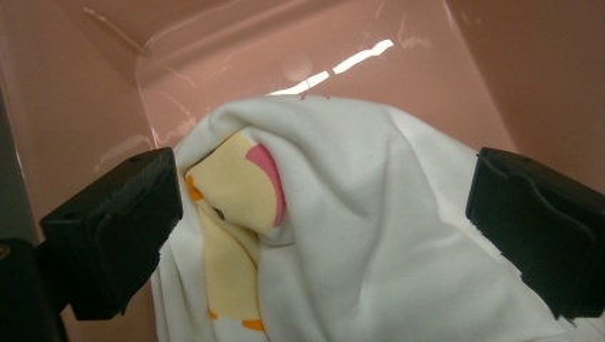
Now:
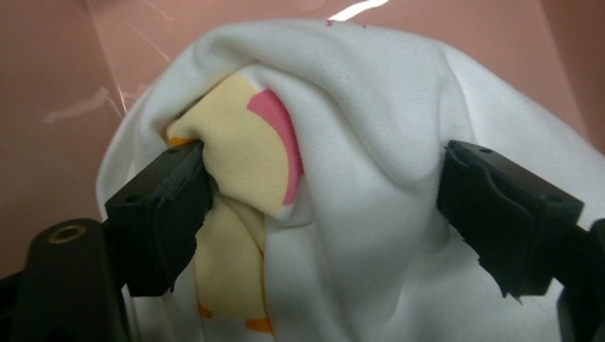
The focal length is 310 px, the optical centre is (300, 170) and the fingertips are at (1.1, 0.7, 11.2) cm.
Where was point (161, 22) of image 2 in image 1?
[189, 88]
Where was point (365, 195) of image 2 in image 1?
[330, 218]
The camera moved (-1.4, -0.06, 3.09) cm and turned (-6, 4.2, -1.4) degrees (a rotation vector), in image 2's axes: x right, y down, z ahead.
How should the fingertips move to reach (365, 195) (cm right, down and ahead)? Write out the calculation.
Same point in image 1: (330, 218)
Lens distortion: small
Corrected for the turn = (330, 218) rotated by (6, -4.2, 1.4) degrees = (306, 185)
Disparity in x = 306 − 365 = -59 px
Pixels from centre = 306 − 300 = 6 px
Depth = (focal length × move right − pixels from centre × move ahead) ÷ disparity = (310 × (-1.4) − 6 × 3.09) ÷ (-59) = (-434 − 18.54) ÷ (-59) = -452.54 ÷ (-59) = 7.7 cm
Right of the camera = (x − centre x) × depth ÷ focal length = (365 − 300) × 7.7 ÷ 310 = 1.6 cm
Down from the camera = (y − centre y) × depth ÷ focal length = (195 − 170) × 7.7 ÷ 310 = 0.6 cm
From the fingertips = (right, down, depth) − fingertips = (1.6, 0.6, 7.7) − (1.1, 0.7, 11.2) = (0.5, -0.1, -3.5) cm
Between the fingers? maybe
